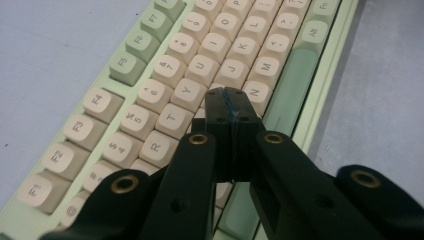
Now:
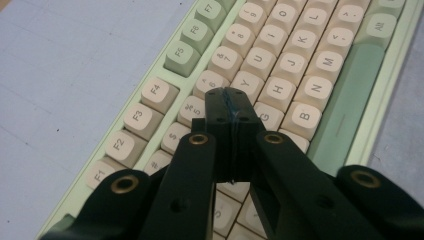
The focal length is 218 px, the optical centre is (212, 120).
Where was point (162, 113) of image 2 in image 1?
[106, 123]
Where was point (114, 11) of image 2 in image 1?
[71, 22]
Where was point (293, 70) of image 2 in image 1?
[233, 76]
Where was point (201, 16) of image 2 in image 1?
[145, 26]
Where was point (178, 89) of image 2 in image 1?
[123, 98]
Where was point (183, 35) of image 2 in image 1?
[127, 45]
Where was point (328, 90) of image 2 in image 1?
[265, 94]
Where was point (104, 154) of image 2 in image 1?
[44, 167]
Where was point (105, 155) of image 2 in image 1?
[44, 168]
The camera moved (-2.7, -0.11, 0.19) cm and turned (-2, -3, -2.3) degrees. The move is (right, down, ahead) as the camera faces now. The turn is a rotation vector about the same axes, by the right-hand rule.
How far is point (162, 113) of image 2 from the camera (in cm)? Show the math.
Same point in image 1: (106, 123)
Lens distortion: small
Without the rotation = (106, 123) rotated by (2, 3, 2.3) degrees = (120, 111)
Disparity in x = 120 − 162 = -42 px
Pixels from centre = 120 − 212 = -92 px
Depth = (focal length × move right − pixels from centre × move ahead) ÷ disparity = (218 × (-2.7) − (-92) × 0.19) ÷ (-42) = (-588.6 − (-17.48)) ÷ (-42) = -571.12 ÷ (-42) = 13.6 cm
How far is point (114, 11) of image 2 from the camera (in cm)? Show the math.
Same point in image 1: (71, 22)
Lens distortion: small
Without the rotation = (71, 22) rotated by (2, 3, 2.3) degrees = (89, 11)
Disparity in x = 89 − 114 = -25 px
Pixels from centre = 89 − 212 = -123 px
Depth = (focal length × move right − pixels from centre × move ahead) ÷ disparity = (218 × (-2.7) − (-123) × 0.19) ÷ (-25) = (-588.6 − (-23.37)) ÷ (-25) = -565.23 ÷ (-25) = 22.6 cm
